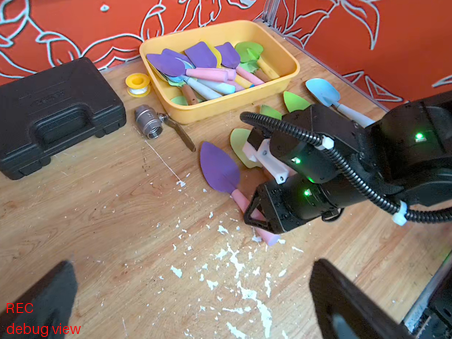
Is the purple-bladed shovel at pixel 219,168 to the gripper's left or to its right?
right

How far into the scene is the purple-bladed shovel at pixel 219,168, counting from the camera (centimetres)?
48.1 cm

